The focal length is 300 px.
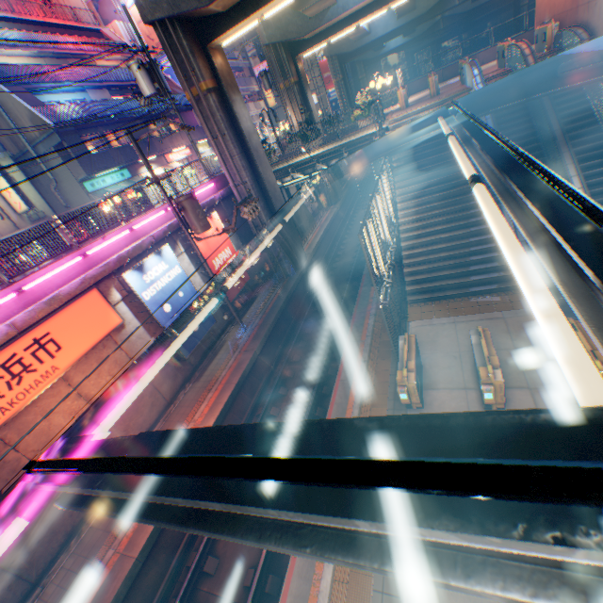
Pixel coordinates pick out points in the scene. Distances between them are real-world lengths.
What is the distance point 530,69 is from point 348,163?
11.4 feet

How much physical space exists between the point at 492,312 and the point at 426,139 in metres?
9.36

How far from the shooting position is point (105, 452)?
160 centimetres

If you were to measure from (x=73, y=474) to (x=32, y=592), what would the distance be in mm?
11523

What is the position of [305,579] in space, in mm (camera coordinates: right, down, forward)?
(90, 5923, 6414)

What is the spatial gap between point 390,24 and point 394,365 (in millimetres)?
45924

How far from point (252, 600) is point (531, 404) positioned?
8.39 m

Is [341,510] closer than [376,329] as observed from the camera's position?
Yes

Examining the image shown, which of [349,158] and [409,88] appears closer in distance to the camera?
[349,158]

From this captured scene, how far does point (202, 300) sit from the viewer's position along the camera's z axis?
3.53 meters

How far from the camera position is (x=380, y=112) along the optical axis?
54.7ft

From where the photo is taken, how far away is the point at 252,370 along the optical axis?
13930mm

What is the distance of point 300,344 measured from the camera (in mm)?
15195

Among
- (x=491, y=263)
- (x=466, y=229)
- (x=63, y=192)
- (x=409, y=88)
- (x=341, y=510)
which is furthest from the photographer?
(x=409, y=88)

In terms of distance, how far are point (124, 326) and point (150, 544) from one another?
7.15 meters

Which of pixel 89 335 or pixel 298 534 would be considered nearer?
pixel 298 534

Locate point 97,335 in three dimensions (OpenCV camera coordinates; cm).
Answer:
(-716, 121, 1059)

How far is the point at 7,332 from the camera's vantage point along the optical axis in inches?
331

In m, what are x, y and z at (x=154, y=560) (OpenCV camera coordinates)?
(-4.18, 7.34, 8.55)

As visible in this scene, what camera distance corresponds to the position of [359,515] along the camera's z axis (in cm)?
73

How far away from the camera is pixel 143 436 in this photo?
1.52 m

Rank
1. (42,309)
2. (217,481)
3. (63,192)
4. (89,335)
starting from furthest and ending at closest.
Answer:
(63,192) > (89,335) > (42,309) > (217,481)

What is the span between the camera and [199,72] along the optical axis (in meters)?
14.4
